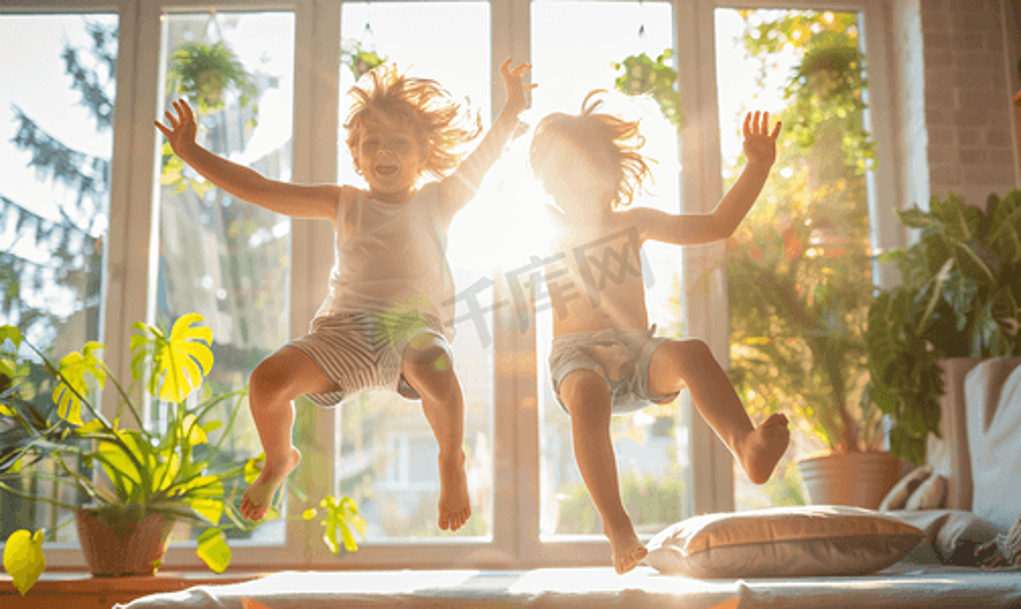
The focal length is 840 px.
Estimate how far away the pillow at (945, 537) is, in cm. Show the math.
Edge pixels: (885, 512), (1006, 530)
Real span: about 28.6 cm
Span in pixels = sqrt((1006 - 885)^2 + (530 - 512)^2) = 122 px
Depth = focal length * real span / span in pixels = 840 * 28.6 / 122 = 196.9 cm
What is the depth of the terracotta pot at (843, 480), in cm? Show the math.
Edge pixels: (798, 469), (902, 475)
Real span: about 32.7 cm
Span in pixels = sqrt((902 - 798)^2 + (475 - 469)^2) = 104 px
Depth = focal length * real span / span in pixels = 840 * 32.7 / 104 = 264.1 cm
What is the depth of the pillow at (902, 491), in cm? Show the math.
Edge pixels: (924, 465), (886, 511)
Real span: about 17.4 cm
Span in pixels = sqrt((924 - 886)^2 + (511 - 465)^2) = 60 px
Depth = focal length * real span / span in pixels = 840 * 17.4 / 60 = 243.6 cm
